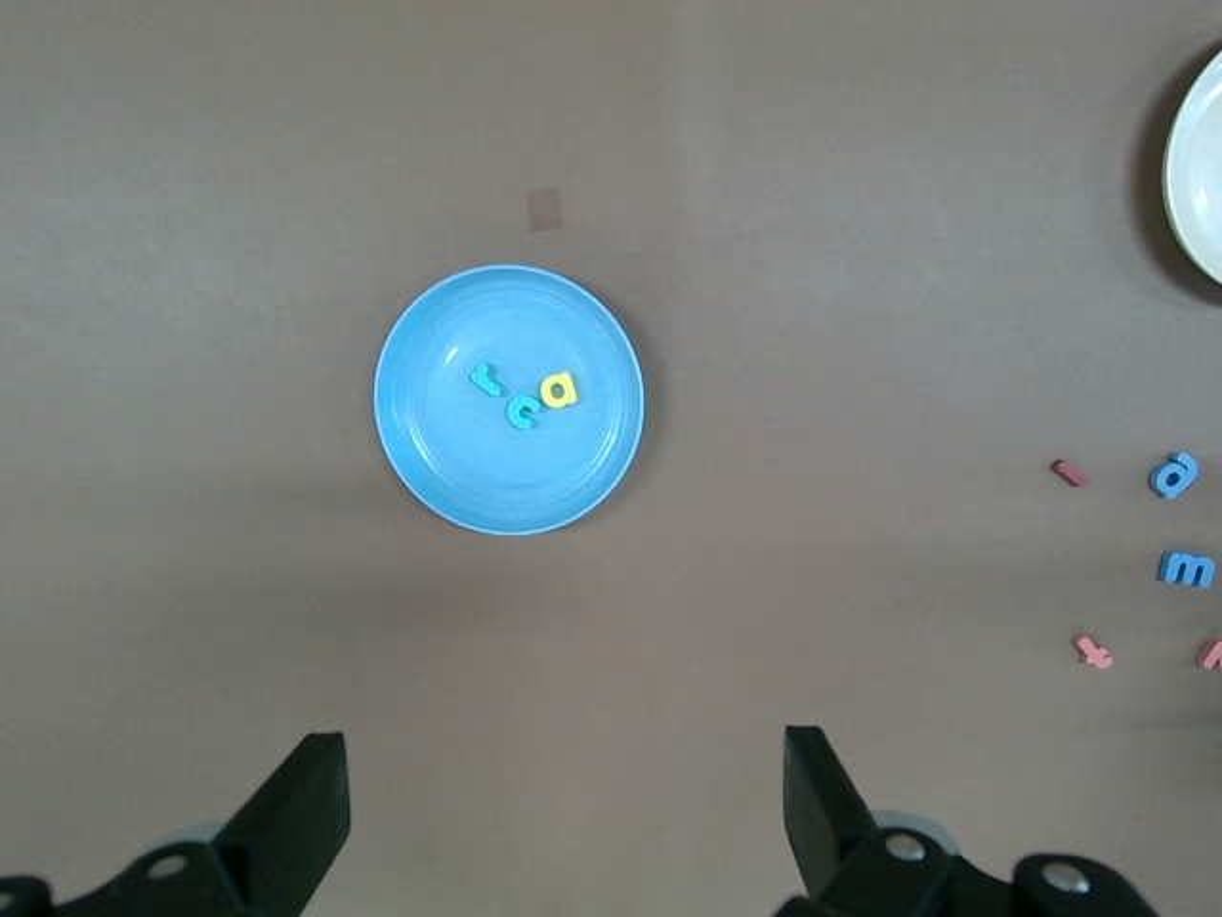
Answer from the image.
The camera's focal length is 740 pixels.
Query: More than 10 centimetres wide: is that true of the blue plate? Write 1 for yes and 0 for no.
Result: 1
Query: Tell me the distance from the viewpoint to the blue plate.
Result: 56.3 centimetres
